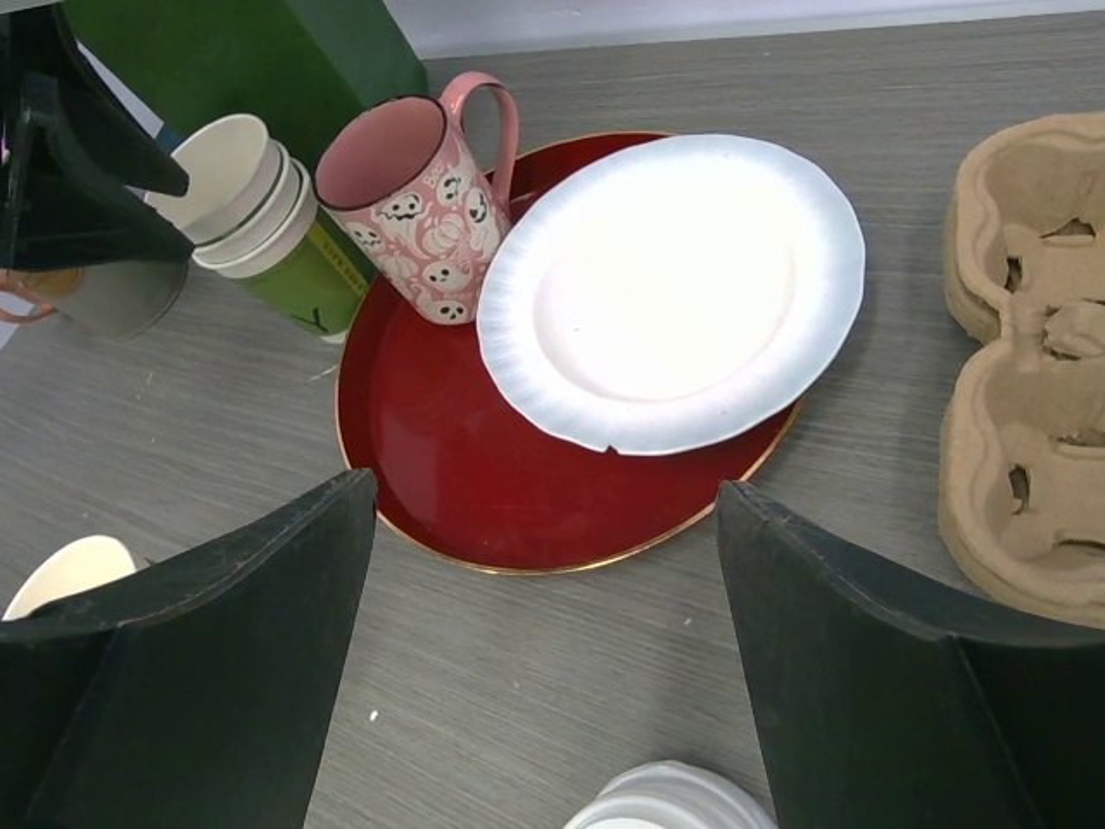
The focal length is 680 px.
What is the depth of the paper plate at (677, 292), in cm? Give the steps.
Actual span ≈ 20.4 cm
Edge pixels: (495, 384), (850, 206)
Apparent span = √((850 - 495)² + (384 - 206)²) = 397 px
Distance from the camera = focal length × actual span / apparent span = 680 × 20.4 / 397 = 34.9 cm
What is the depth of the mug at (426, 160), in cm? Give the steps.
Actual span ≈ 10.6 cm
Edge pixels: (377, 105), (500, 244)
Apparent span = √((500 - 377)² + (244 - 105)²) = 186 px
Distance from the camera = focal length × actual span / apparent span = 680 × 10.6 / 186 = 38.8 cm
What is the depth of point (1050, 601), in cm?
22.1
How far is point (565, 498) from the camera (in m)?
0.37
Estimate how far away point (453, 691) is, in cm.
34.5
